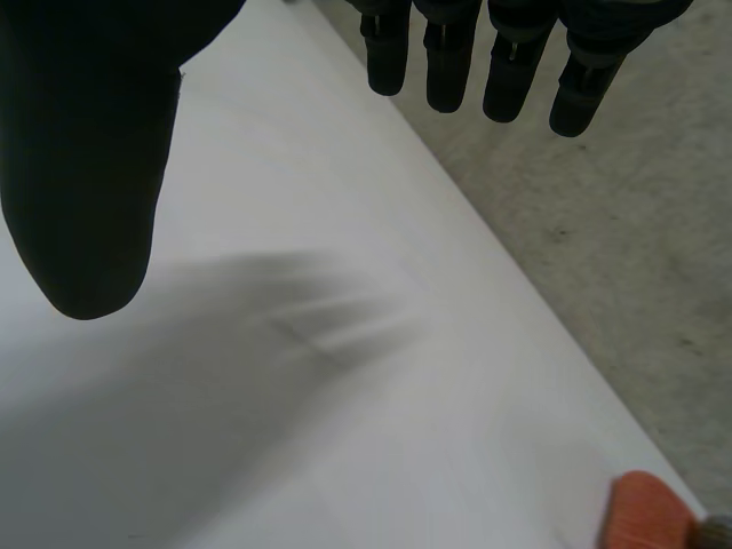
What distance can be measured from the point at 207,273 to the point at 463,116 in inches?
23.14

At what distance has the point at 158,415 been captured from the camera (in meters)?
0.155

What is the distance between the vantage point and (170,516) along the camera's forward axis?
13.8cm

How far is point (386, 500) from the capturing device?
20.2 cm

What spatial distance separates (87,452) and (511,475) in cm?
24.6

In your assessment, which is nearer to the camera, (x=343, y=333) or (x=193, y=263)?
(x=193, y=263)

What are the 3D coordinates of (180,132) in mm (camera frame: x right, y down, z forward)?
(-109, -83, 268)

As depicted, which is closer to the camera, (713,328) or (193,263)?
(193,263)

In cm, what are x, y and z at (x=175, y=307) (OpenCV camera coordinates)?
(-7.8, 1.5, 18.8)

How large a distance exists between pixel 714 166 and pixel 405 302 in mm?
465

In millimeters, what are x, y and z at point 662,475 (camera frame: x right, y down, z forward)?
(351, 238, 520)

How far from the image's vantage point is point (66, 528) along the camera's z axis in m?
0.120

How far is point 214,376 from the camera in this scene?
18.1 cm

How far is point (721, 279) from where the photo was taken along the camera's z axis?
538 mm

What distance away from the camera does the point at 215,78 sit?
347 millimetres

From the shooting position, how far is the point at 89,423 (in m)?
0.139

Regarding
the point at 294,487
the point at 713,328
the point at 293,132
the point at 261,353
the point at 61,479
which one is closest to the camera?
the point at 61,479

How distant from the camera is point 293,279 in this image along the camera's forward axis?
0.256 m

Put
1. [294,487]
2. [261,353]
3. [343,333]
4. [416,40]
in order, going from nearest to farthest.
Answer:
[294,487], [261,353], [343,333], [416,40]

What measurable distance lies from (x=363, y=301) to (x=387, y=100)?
1.800 feet

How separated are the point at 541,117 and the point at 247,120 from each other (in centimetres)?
46.6

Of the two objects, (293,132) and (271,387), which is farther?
(293,132)

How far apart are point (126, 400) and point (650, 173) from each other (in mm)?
635
